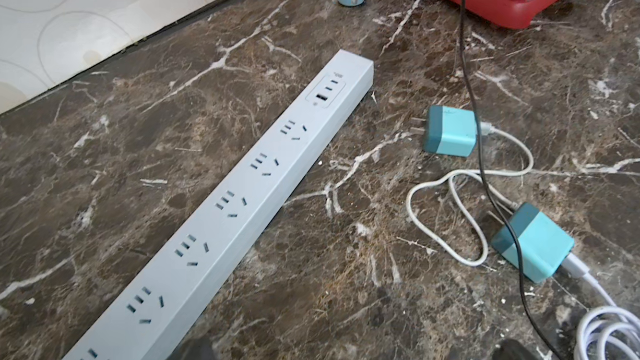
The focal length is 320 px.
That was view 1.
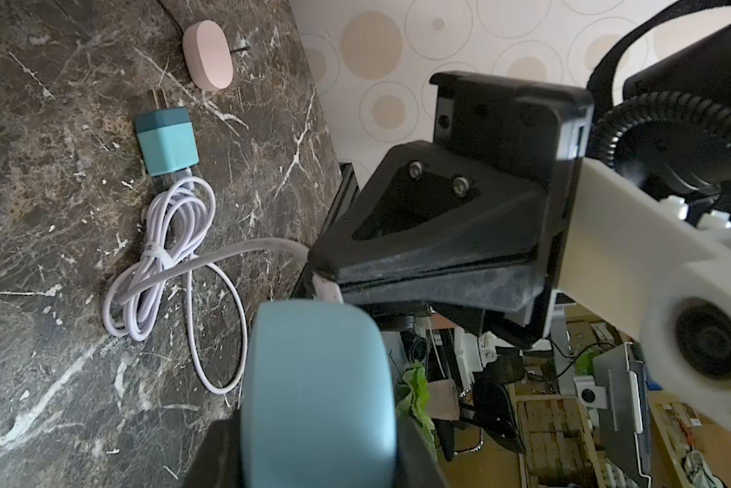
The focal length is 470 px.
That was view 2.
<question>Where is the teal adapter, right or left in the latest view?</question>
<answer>left</answer>
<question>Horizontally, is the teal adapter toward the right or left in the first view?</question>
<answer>right</answer>
